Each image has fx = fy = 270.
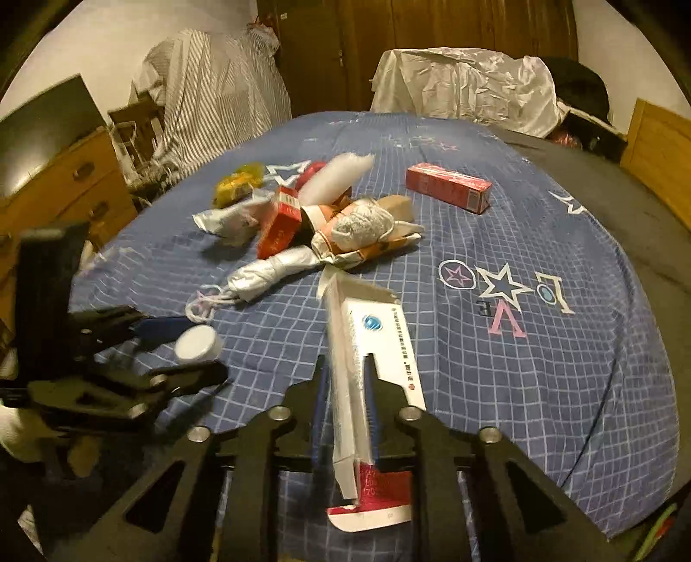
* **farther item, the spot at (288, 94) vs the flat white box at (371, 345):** the spot at (288, 94)
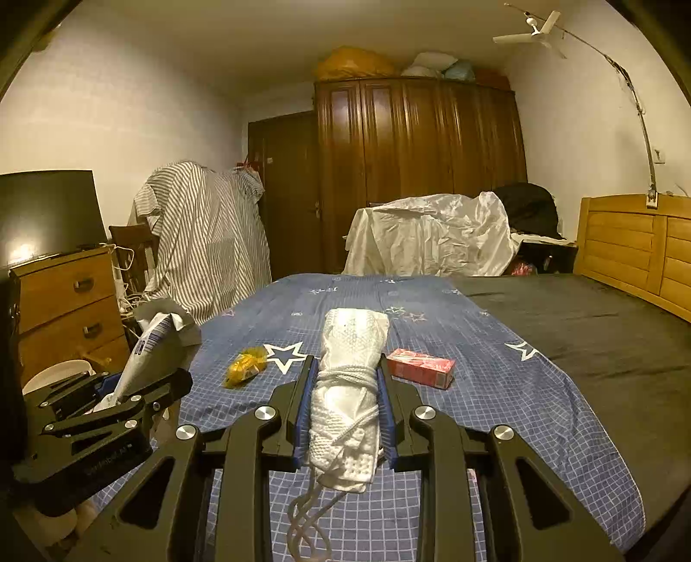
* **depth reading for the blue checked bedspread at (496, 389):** 0.39 meters
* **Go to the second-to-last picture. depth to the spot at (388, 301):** 0.17 meters
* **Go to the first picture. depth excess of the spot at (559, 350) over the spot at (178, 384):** 0.04 meters
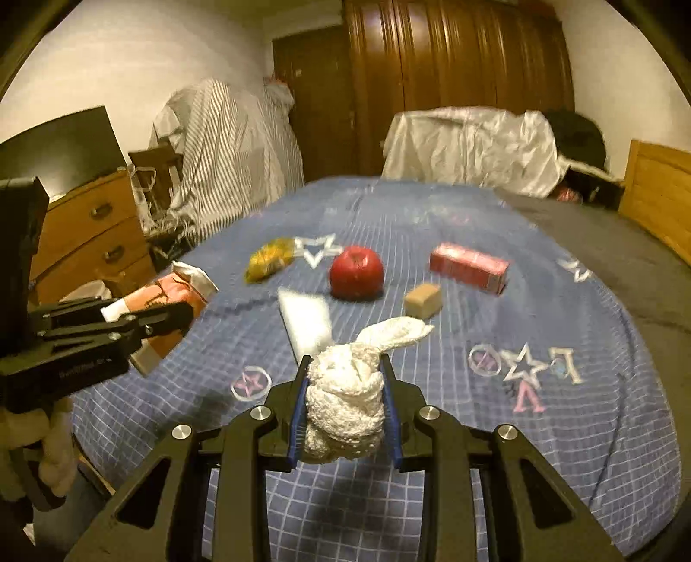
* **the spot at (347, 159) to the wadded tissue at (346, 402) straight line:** 2.64 meters
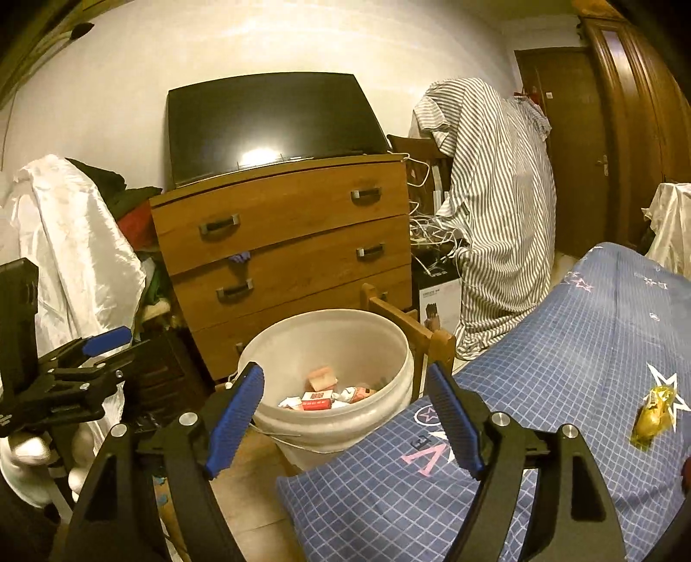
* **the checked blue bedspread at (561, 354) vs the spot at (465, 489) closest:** the spot at (465, 489)
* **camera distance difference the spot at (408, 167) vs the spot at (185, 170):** 0.43 meters
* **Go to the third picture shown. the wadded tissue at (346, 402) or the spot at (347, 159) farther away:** the spot at (347, 159)
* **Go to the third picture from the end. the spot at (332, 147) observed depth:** 1.97 meters
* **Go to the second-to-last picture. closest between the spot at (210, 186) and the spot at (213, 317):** the spot at (213, 317)
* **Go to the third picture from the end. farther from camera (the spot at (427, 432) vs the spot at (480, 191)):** the spot at (480, 191)
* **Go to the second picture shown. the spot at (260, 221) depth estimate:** 2.36 meters
